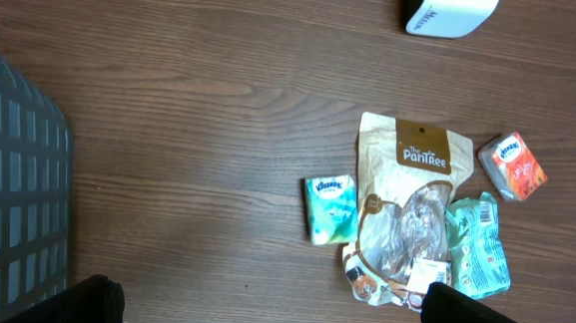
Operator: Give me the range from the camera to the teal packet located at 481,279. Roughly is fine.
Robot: Depth: 0.39m.
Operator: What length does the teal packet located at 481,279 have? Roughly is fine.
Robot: About 0.12m, I think.
